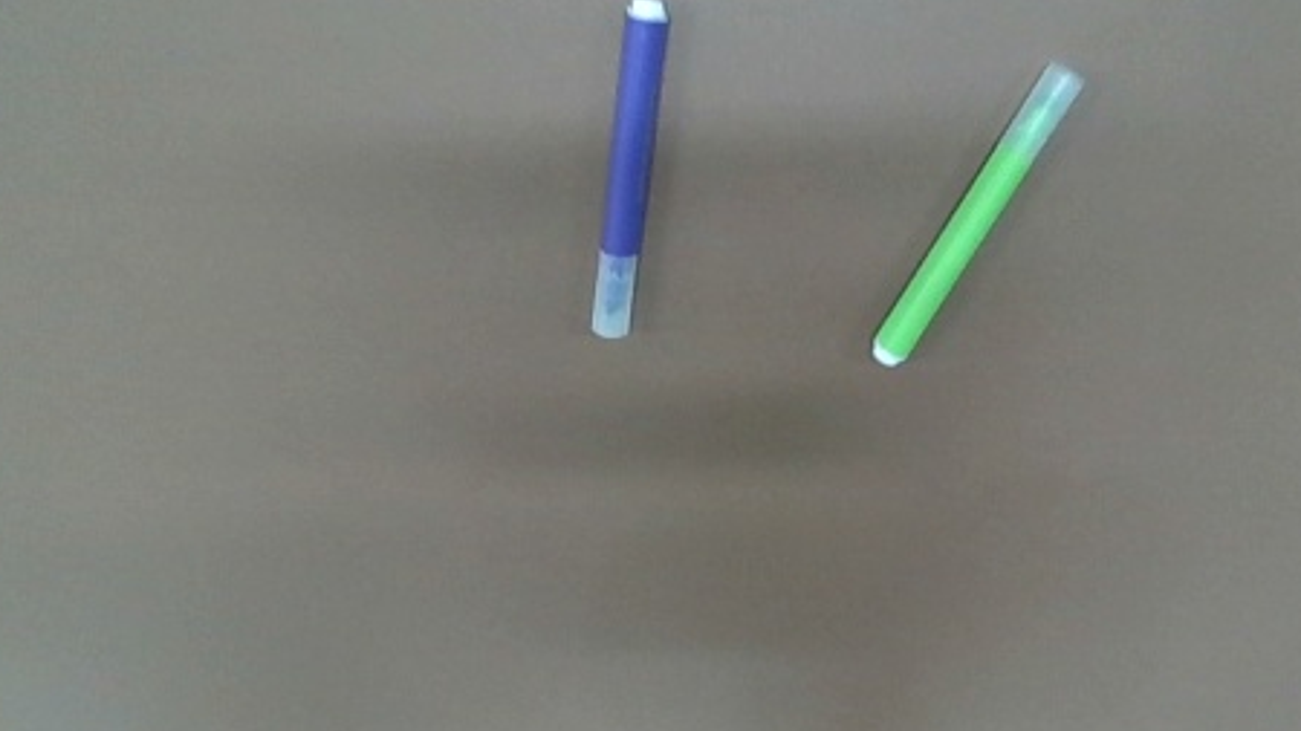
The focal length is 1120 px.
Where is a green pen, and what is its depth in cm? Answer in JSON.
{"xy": [1048, 102], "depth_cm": 42.2}
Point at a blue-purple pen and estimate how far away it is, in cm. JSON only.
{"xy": [649, 24], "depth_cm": 41.1}
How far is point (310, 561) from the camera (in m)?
0.53
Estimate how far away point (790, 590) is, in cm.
52.8
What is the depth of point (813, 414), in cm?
48.8
